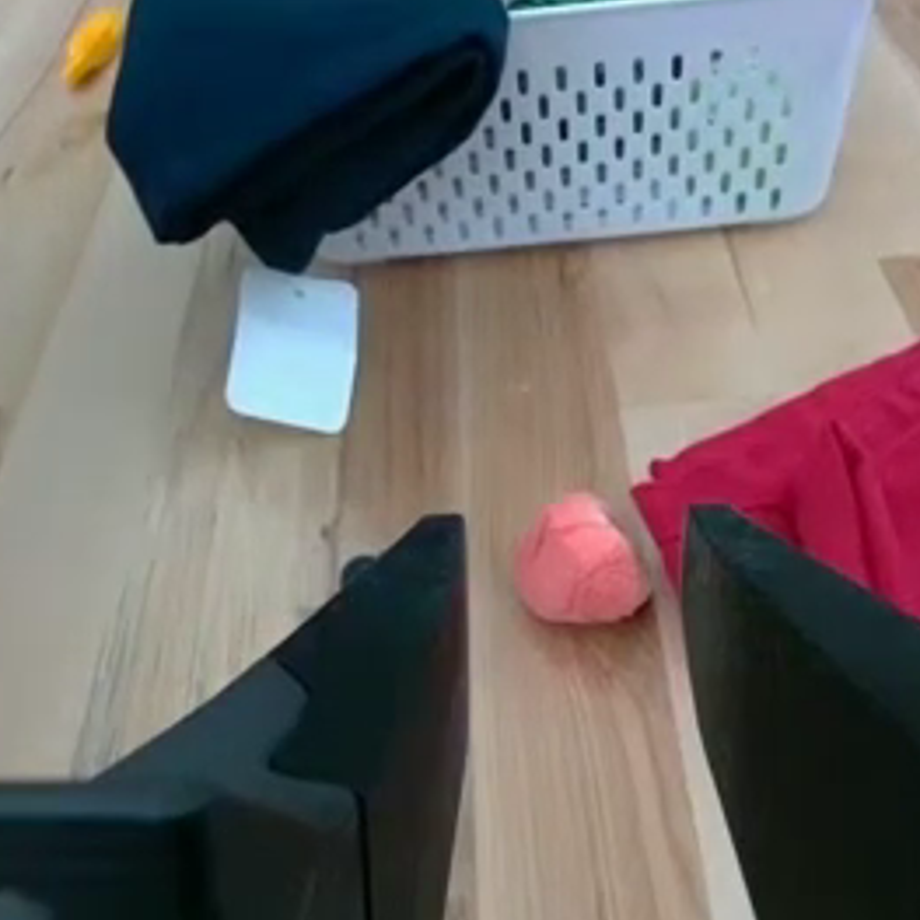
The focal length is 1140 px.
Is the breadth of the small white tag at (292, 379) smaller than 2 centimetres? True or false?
false

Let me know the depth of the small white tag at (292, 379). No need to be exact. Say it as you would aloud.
thirty-two centimetres

